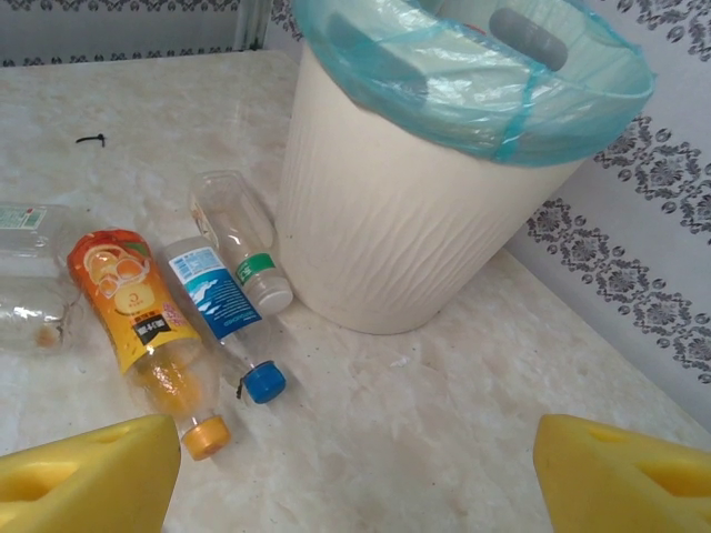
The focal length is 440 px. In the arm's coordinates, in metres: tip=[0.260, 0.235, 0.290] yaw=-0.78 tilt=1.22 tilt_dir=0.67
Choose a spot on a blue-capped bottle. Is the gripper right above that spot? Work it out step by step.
Blue-capped bottle: at (217, 300)
Where the gripper would land: below the picture
Gap right in the picture ≈ -0.050 m
Gap up in the picture ≈ 0.193 m
Picture right, in the arm's axes = (cos(yaw), sin(yaw)) = (cos(-0.78), sin(-0.78)) = (0.711, -0.703)
Picture up, in the arm's axes = (-sin(yaw), cos(yaw)) = (0.703, 0.711)
Move = gap right × picture right + gap up × picture up = -0.050 × (0.711, -0.703) + 0.193 × (0.703, 0.711) = (0.100, 0.172) m
Target = tip + move = (0.260, 0.235) + (0.100, 0.172) = (0.360, 0.407) m
Length of the move = √(0.100² + 0.172²) = 0.199 m
Lined up (within 0.02 m)? 0.199 ≥ 0.02, so no
